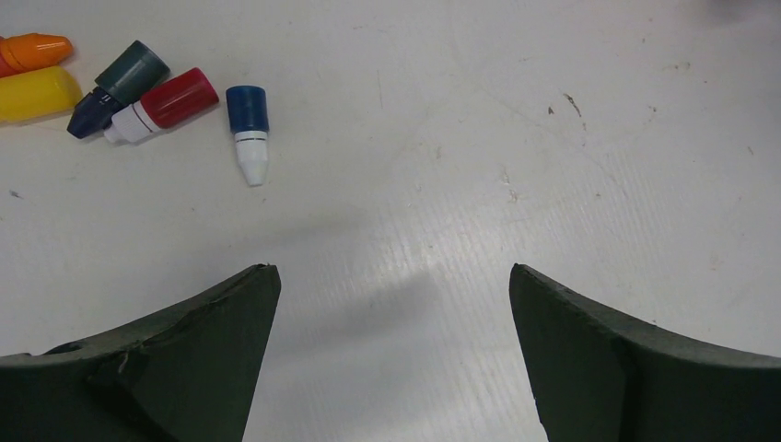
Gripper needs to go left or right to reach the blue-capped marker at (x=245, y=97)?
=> Left.
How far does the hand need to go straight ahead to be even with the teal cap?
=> ~4 in.
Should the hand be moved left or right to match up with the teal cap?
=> Left.
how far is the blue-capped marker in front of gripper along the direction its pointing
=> ~4 in.
